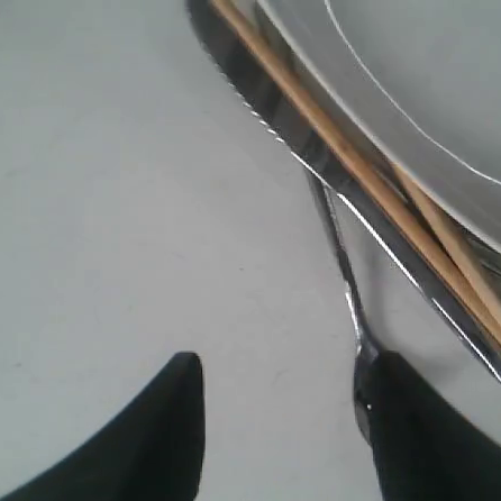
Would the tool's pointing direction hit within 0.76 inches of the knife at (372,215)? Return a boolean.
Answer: False
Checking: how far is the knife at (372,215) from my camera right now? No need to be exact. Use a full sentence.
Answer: Measured from the camera, the knife at (372,215) is 9 inches away.
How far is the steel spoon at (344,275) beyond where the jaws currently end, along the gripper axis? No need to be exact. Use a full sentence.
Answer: The gripper's remaining advance to be level with the steel spoon at (344,275) is 4 inches.
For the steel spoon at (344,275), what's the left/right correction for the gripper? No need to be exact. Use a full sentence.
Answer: The arm's lateral step to align the jaws with the steel spoon at (344,275) is 1 inch to the right.
